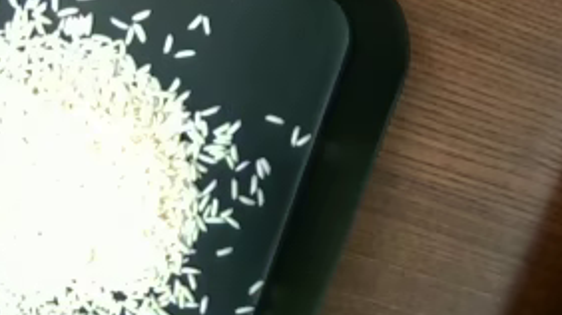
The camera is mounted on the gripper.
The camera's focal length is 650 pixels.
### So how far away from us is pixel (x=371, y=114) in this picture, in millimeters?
approximately 214 millimeters

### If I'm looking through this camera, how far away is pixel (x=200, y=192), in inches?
approximately 8.8 inches

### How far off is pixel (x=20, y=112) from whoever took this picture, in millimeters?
approximately 211 millimeters

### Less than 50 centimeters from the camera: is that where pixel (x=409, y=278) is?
yes

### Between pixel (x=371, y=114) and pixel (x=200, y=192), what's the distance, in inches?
approximately 2.5 inches

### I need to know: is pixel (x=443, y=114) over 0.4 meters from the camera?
no

